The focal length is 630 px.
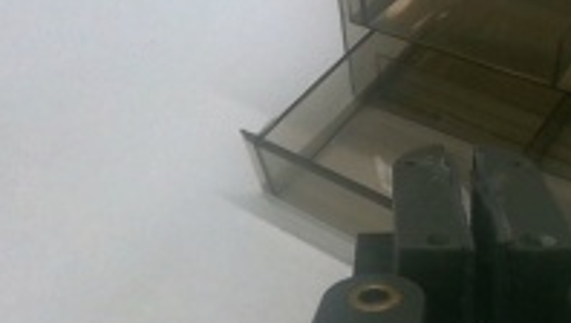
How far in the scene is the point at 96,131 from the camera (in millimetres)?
270

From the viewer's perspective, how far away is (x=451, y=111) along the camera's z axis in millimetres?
241

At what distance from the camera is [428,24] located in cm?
20.5

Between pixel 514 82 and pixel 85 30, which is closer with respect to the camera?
pixel 514 82

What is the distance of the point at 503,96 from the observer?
241 millimetres

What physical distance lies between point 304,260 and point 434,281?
0.129m

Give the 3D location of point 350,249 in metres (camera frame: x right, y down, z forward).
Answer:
(0.022, 0.029, 0.205)

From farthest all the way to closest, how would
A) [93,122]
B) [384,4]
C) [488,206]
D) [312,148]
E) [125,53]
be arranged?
[125,53] > [93,122] > [312,148] > [384,4] > [488,206]

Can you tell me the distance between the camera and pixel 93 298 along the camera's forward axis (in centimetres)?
21.0

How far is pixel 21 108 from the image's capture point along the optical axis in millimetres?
289

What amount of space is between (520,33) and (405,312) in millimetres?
140

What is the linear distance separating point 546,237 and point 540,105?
178 millimetres

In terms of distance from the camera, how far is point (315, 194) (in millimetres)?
202

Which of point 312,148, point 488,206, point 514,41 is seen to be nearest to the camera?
point 488,206

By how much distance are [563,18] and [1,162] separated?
211mm

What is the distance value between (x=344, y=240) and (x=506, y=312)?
13.4cm

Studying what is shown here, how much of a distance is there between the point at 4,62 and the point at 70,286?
0.143m

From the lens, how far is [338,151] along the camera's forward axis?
235 mm

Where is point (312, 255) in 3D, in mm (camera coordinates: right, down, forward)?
(10, 31, 206)

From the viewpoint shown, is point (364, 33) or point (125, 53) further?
point (125, 53)

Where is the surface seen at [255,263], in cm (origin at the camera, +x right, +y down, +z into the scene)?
(-0.9, 3.3, 20.8)

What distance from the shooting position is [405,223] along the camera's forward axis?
8.4 cm

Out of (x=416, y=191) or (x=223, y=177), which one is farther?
(x=223, y=177)
